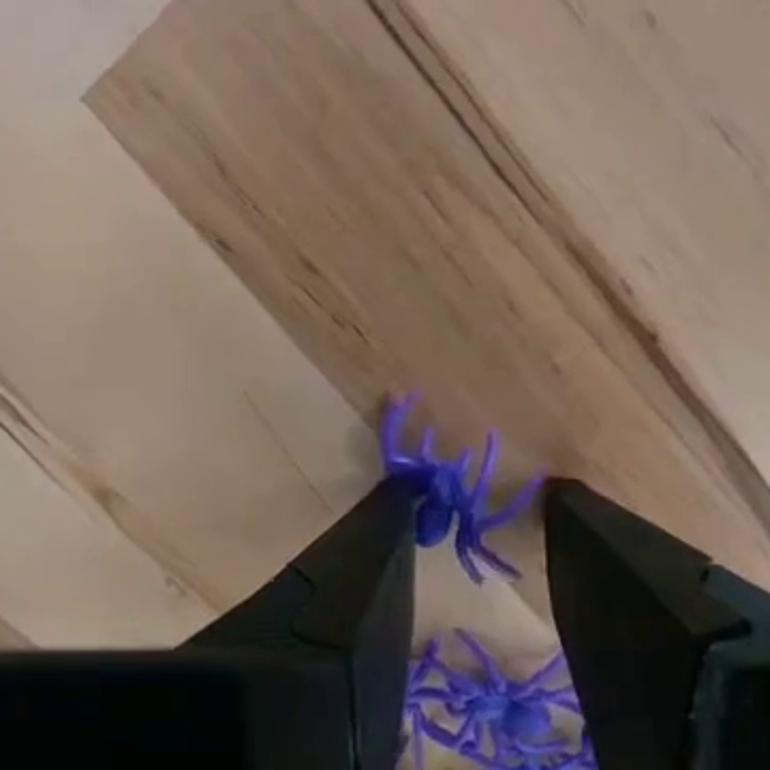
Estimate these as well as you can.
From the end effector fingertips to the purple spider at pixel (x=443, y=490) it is 0.9 centimetres.
